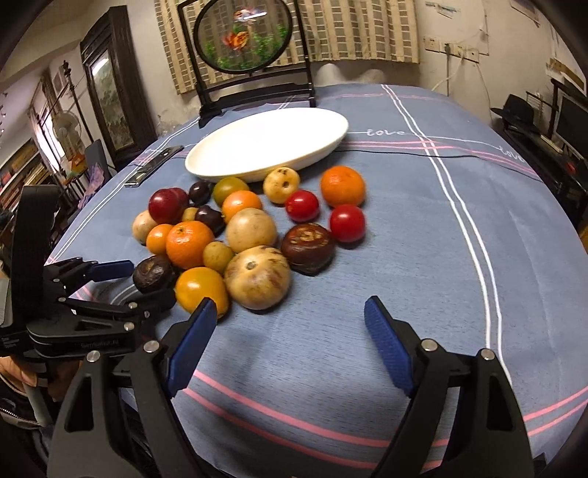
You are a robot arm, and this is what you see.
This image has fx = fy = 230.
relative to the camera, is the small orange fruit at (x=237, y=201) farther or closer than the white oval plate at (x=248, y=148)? closer
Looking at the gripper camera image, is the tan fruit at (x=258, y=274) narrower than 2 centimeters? No.
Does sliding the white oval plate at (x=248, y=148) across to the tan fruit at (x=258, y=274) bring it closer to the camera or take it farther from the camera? closer
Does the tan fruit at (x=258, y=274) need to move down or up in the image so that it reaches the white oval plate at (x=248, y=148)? up
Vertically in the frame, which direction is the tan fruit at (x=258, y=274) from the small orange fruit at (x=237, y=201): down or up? down
